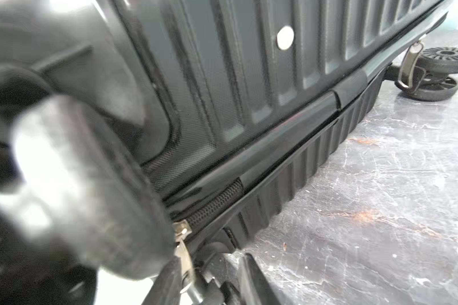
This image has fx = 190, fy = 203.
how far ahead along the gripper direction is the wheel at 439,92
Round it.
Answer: approx. 19 centimetres
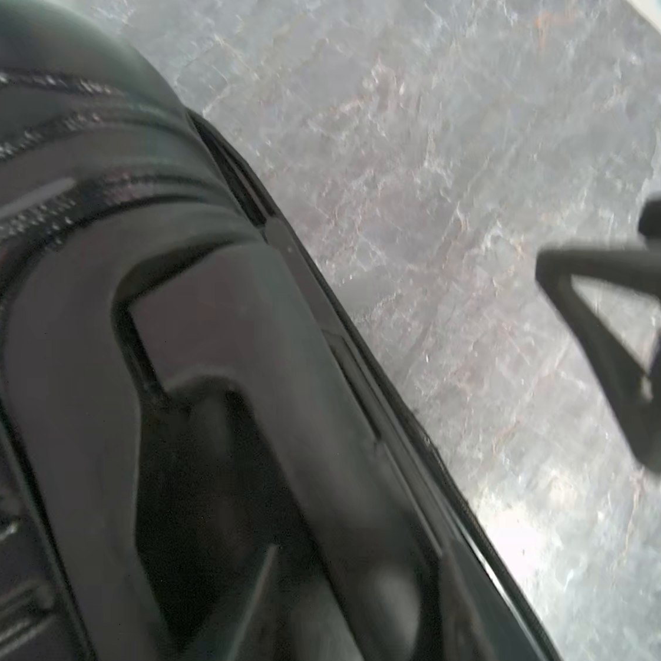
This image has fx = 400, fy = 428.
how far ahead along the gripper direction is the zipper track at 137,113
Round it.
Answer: approx. 6 centimetres
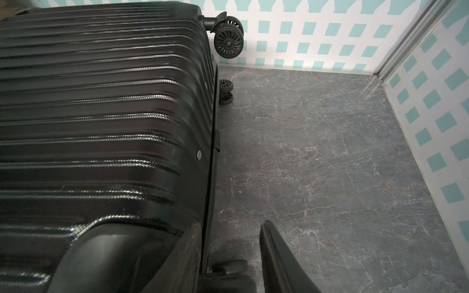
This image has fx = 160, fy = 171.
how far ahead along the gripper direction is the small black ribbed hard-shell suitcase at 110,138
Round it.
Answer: approx. 4 centimetres
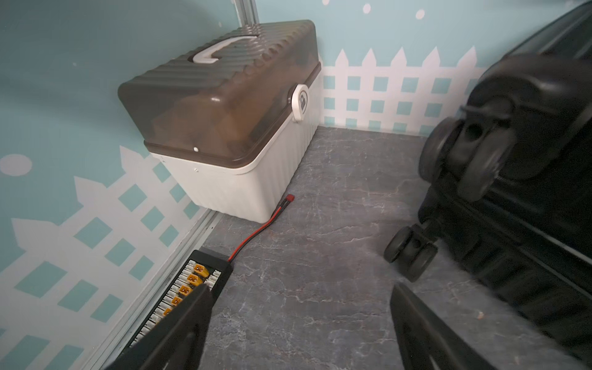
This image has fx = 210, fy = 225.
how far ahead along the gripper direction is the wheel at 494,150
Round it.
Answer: approx. 8 centimetres
